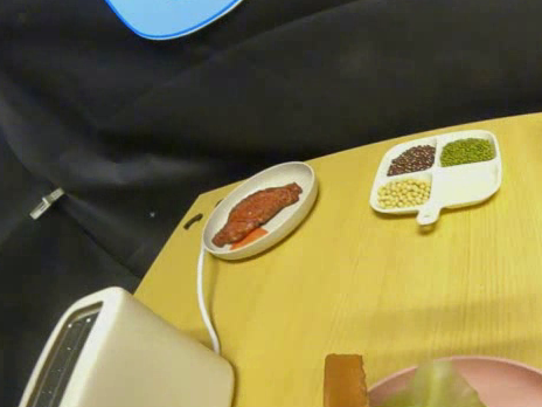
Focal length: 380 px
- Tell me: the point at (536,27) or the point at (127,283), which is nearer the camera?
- The point at (536,27).
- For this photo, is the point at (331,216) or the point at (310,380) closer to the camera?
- The point at (310,380).
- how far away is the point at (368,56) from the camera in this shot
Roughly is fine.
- 56 centimeters.
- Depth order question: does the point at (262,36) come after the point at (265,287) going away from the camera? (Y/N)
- Y.
